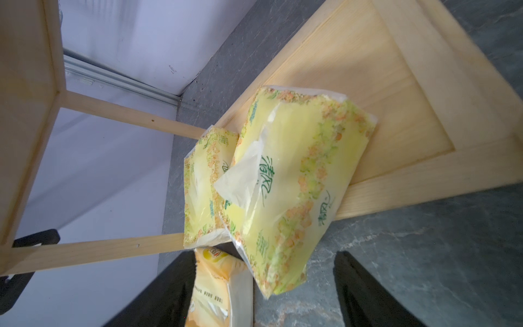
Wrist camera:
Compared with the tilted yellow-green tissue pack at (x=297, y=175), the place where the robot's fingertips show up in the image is lower.
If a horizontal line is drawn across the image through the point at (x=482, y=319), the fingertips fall above it.
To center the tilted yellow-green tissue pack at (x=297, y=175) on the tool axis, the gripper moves 2 centimeters to the right and 3 centimeters up.
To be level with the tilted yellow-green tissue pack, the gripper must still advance 3 centimeters.
